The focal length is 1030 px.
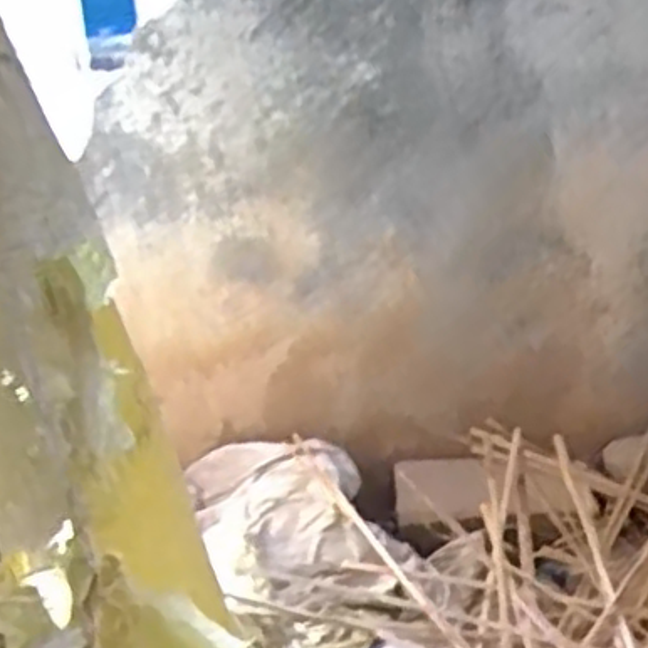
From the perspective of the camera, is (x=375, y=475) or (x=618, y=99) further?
(x=375, y=475)

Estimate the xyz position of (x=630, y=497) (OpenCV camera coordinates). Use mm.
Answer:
(431, 245, 1419)

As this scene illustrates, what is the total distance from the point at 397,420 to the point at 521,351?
8.76 inches

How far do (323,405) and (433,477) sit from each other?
0.223 metres

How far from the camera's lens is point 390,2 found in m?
1.368

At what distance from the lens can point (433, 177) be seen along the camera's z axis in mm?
1462

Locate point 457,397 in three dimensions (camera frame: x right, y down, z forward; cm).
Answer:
(20.6, 11.3, 157.9)

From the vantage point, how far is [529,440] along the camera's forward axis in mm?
1599

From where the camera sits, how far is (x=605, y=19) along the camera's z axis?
1386mm

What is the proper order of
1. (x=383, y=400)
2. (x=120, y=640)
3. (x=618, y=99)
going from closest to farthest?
(x=120, y=640) < (x=618, y=99) < (x=383, y=400)

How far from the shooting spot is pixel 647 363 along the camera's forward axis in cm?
156.9

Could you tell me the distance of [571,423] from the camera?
1.593m

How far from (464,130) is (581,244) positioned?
0.796ft

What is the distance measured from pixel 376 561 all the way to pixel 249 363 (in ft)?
1.274

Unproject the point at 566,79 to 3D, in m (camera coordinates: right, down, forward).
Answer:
(0.340, -0.343, 1.420)

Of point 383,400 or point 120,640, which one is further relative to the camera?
point 383,400

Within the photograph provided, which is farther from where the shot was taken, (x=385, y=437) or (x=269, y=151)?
(x=385, y=437)

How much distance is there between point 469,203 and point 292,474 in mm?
460

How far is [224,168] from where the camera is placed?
147.8cm

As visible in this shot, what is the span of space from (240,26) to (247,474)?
635 millimetres

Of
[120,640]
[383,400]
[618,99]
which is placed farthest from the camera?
[383,400]

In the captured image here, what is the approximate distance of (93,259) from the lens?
696 mm

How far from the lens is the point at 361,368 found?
1.570 m
